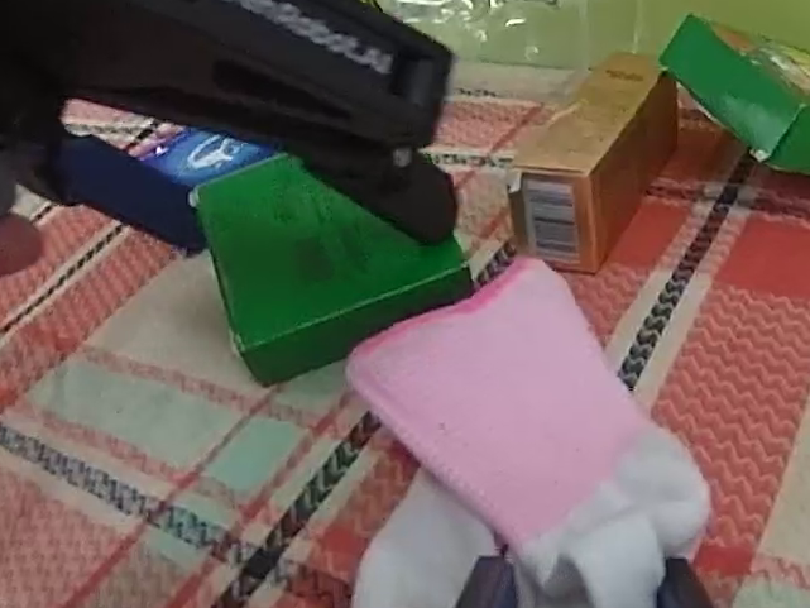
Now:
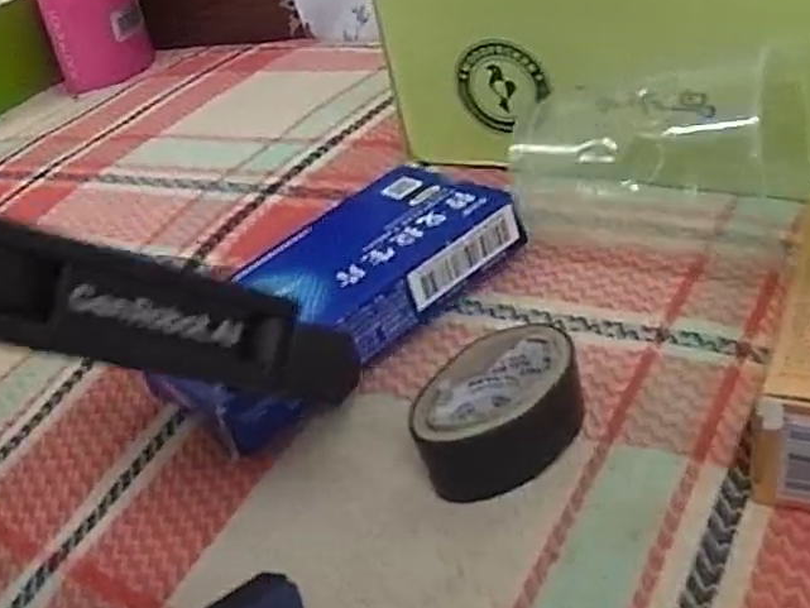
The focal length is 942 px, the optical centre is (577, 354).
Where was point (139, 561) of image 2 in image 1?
[68, 318]
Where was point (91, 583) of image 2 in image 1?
[31, 334]
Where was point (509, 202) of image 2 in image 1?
hidden
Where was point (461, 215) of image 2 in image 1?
hidden
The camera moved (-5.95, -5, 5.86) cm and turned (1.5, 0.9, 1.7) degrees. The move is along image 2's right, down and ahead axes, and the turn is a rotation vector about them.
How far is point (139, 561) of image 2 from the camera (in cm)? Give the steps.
In image 1: (68, 318)
Lens distortion: too large to triangulate
Depth by eye ≈ 20.6 cm
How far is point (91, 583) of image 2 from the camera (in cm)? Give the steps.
In image 1: (31, 334)
Lens distortion: too large to triangulate
Depth by eye ≈ 20.2 cm
